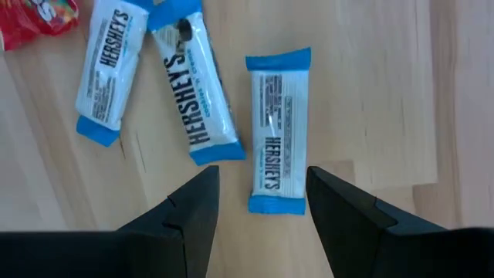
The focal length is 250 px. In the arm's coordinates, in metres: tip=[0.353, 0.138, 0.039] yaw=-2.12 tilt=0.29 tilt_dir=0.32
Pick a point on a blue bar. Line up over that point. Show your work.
Blue bar: at (277, 130)
Going straight down, the gripper lands at: (277, 160)
Error right in the image: about 0.000 m
Error up in the image: about 0.016 m
Image right, in the arm's axes = (cos(yaw), sin(yaw)) = (cos(-2.12), sin(-2.12)) = (-0.522, -0.853)
Image up, in the arm's axes = (-sin(yaw), cos(yaw)) = (0.853, -0.522)
Move = error right * image right + error up * image up = 0.000 * (-0.522, -0.853) + 0.016 * (0.853, -0.522) = (0.014, -0.008) m
New position = tip + move = (0.353, 0.138) + (0.014, -0.008) = (0.367, 0.130) m
Length of the move = sqrt(0.014^2 + (-0.008)^2) = 0.016 m
Already lined up (within 0.02 m)? 0.016 < 0.02, so yes
